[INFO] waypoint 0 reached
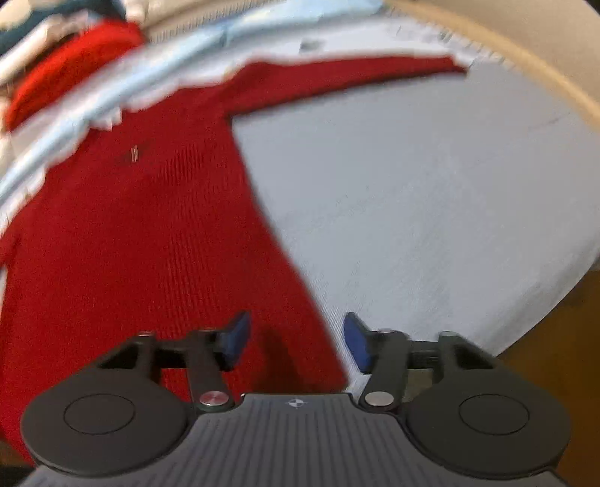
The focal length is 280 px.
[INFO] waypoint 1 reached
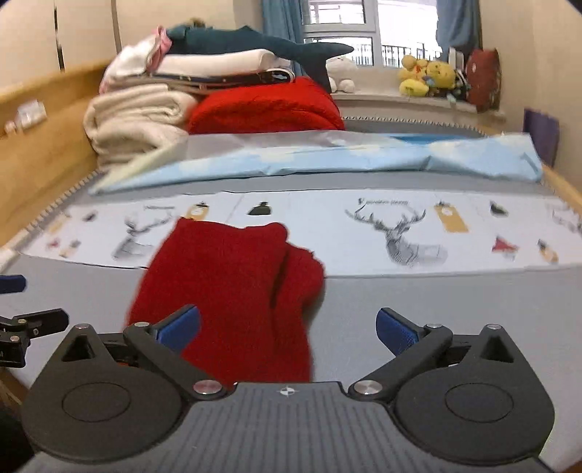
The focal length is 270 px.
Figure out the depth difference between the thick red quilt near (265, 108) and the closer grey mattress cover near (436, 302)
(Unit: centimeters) Around 45.8 cm, I think.
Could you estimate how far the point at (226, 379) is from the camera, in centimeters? Somewhere near 23.8 cm.
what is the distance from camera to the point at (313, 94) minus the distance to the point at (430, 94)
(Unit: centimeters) -28.9 cm, approximately.
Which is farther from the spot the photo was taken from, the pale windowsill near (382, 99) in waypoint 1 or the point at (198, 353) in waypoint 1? The pale windowsill near (382, 99) in waypoint 1, it's more distant.
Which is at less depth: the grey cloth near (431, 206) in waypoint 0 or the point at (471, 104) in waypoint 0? The grey cloth near (431, 206) in waypoint 0 is in front.
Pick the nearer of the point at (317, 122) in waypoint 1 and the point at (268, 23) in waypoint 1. The point at (317, 122) in waypoint 1 is closest.
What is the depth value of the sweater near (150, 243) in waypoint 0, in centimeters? Roughly 25.0 cm.
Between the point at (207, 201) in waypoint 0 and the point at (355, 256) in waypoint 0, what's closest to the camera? The point at (355, 256) in waypoint 0 is closest.
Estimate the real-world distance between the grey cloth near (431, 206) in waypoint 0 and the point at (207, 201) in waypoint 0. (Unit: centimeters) Close to 21.6 cm.
